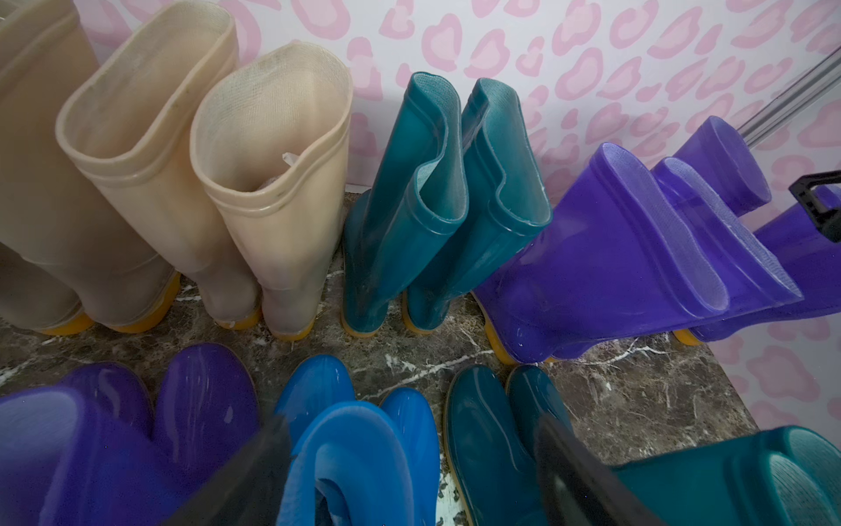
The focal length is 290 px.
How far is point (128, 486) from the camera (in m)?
0.103
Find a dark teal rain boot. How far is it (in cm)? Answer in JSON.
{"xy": [404, 218], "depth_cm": 19.8}
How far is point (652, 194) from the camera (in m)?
0.260
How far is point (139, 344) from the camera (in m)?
0.332
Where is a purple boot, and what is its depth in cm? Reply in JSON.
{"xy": [614, 275], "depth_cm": 26.9}
